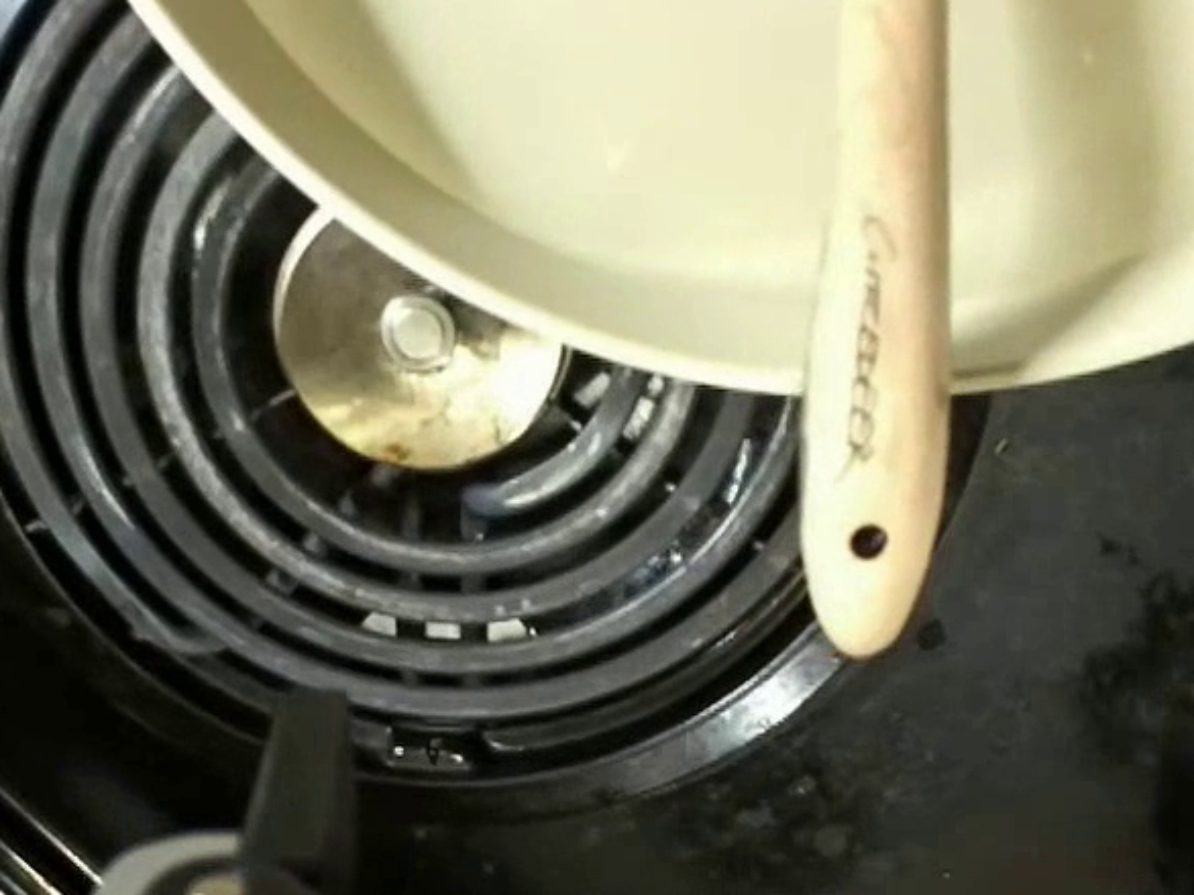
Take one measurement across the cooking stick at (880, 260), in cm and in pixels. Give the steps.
Actual size ≈ 1.8 cm
Edge pixels: (823, 259), (946, 263)
Size in pixels = sqrt((946 - 823)^2 + (263 - 259)^2) = 123 px
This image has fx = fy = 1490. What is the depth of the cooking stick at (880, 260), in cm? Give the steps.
Distance from the camera = focal length * actual size / size in pixels = 1490 * 1.8 / 123 = 21.8 cm
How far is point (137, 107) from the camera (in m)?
0.296
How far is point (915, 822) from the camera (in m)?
0.352
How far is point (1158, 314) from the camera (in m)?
0.246
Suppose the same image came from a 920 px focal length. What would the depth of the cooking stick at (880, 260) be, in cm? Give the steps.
Distance from the camera = focal length * actual size / size in pixels = 920 * 1.8 / 123 = 13.5 cm
